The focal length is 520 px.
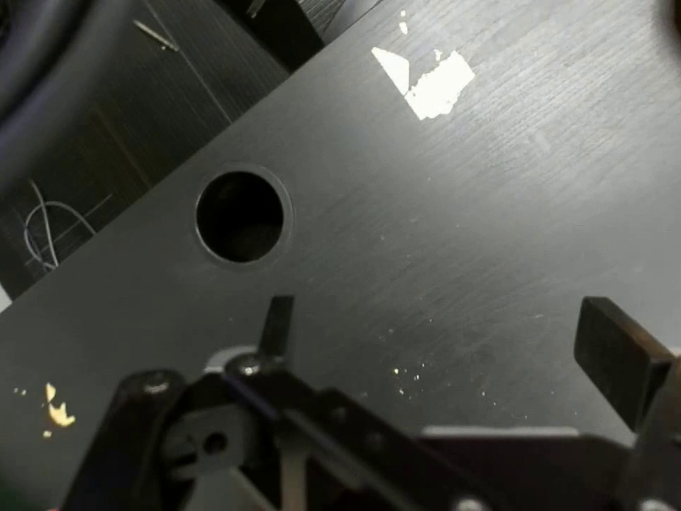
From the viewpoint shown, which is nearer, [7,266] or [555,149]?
[555,149]

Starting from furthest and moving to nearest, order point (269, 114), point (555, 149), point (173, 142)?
point (173, 142)
point (269, 114)
point (555, 149)

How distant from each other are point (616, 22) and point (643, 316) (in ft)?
0.673

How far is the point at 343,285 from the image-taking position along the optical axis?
403 millimetres

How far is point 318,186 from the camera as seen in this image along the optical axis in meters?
0.400

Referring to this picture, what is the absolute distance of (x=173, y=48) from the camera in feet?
4.102

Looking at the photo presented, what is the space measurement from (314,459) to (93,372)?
41.8 cm

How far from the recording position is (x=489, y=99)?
0.375 meters

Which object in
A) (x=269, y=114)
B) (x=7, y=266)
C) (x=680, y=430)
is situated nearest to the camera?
(x=680, y=430)

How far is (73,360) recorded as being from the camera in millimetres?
449

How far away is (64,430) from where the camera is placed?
456 mm

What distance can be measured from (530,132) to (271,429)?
1.094 ft

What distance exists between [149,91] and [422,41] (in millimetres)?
1062

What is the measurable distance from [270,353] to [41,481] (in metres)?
0.460

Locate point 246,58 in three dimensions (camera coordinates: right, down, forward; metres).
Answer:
(-0.221, -0.462, 1.220)

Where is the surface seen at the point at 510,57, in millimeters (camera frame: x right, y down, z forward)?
(121, -140, 371)

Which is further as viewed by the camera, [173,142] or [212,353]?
[173,142]

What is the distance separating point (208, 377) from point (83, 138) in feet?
4.526

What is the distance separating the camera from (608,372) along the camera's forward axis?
0.141 metres

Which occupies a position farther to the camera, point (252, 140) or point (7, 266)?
point (7, 266)

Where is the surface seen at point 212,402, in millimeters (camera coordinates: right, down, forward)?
(-27, 31, 111)

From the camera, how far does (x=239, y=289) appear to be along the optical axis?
16.44 inches

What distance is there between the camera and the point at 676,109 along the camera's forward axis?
35.6 centimetres
